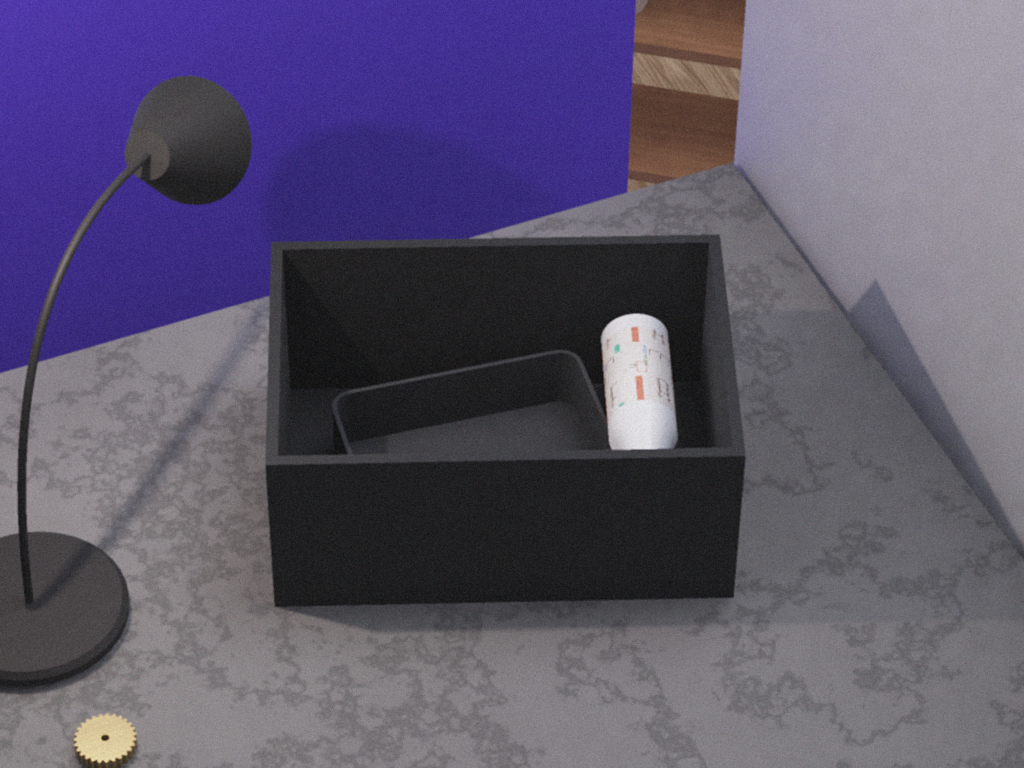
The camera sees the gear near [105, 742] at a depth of 8.5 feet.
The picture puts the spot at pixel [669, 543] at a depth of 8.7 feet.
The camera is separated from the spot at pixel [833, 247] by 9.7 feet.
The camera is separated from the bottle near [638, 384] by 9.0 feet.
